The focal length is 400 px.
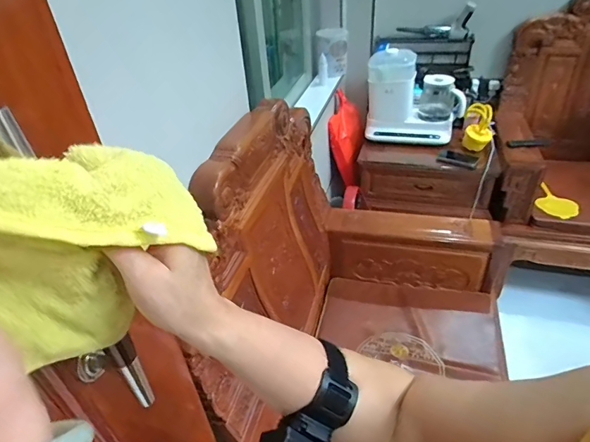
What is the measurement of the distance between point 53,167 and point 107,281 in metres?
0.09

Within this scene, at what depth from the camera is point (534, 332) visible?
1.63 metres

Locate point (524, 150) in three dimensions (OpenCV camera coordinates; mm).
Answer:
(807, -249, 1438)

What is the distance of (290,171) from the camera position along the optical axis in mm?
980

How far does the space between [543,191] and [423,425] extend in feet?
4.87

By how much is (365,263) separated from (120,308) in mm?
1035

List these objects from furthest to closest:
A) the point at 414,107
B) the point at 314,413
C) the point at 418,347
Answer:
the point at 414,107 → the point at 418,347 → the point at 314,413

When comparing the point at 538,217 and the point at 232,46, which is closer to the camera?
the point at 232,46

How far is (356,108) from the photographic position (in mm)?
1683

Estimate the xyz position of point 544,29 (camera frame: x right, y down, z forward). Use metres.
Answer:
(0.902, -0.693, 1.482)

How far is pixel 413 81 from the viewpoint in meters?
1.57

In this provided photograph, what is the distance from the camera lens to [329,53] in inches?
64.14

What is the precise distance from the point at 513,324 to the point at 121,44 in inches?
66.89

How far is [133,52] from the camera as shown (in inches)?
32.02

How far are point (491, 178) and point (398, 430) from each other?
1412 millimetres

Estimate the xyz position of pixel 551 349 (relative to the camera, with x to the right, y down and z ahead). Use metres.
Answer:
(1.001, 0.503, 1.601)

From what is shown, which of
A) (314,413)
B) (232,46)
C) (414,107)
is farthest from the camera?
(414,107)

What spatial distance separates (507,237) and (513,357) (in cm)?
52.9

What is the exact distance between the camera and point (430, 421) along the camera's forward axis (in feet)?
1.05

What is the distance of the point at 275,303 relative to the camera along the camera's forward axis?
35.68 inches

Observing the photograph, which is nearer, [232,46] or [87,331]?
[87,331]

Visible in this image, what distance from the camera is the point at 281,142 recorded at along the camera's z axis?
91.3cm

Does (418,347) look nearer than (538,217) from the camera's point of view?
Yes
